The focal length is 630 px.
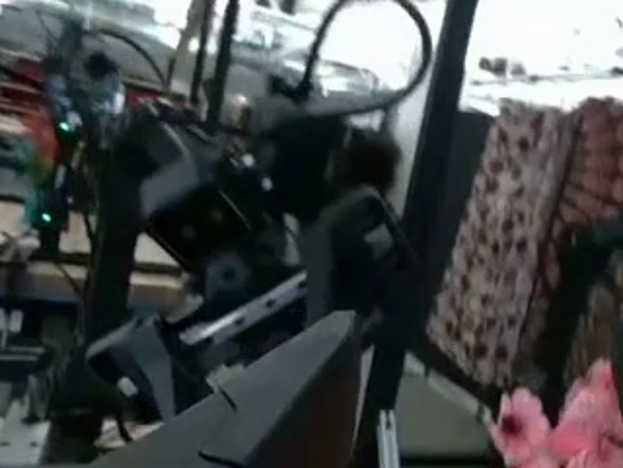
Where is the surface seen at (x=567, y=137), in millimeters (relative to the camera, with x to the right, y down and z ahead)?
(1281, -486, 2991)

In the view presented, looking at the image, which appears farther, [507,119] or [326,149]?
[507,119]

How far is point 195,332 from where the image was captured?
0.370 metres

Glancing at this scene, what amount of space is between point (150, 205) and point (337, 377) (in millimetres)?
294

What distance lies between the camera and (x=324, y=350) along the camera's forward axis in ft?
0.291

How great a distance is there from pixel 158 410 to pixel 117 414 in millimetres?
481

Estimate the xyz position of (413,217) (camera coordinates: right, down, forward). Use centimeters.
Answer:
(13.5, -2.1, 81.4)

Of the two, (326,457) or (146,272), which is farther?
(146,272)

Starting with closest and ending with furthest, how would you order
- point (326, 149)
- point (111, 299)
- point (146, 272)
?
point (326, 149), point (111, 299), point (146, 272)

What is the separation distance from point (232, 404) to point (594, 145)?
302.7 cm

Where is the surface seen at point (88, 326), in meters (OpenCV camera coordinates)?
(-0.236, 0.101, 0.743)

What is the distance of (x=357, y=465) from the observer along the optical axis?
846 mm

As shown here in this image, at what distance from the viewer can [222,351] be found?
367mm

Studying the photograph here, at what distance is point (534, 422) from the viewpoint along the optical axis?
0.292 metres

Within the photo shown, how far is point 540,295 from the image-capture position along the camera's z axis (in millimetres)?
3024

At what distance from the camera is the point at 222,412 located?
2.82 inches

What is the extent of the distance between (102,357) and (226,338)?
0.066 meters

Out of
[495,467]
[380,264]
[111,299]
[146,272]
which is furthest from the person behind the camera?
[146,272]

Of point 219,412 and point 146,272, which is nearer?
point 219,412

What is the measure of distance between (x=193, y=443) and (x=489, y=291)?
3596 millimetres

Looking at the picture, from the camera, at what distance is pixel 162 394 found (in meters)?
0.337

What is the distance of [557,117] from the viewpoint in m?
3.099

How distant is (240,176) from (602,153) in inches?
107.63
